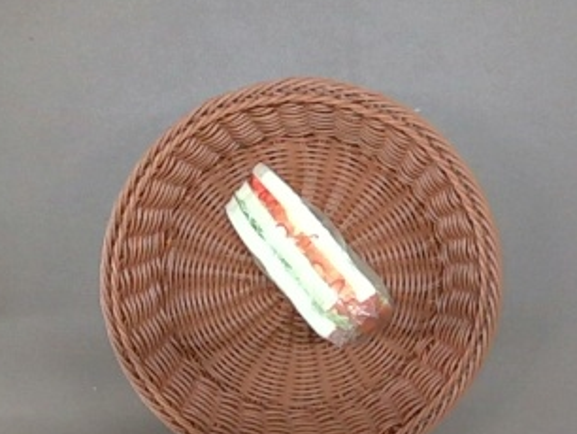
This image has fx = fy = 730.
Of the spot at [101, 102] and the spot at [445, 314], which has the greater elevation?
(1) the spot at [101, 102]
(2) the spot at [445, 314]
(2)

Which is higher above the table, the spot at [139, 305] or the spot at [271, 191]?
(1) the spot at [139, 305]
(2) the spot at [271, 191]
(2)

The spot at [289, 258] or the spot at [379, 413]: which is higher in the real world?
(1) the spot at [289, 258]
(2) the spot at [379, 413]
(1)

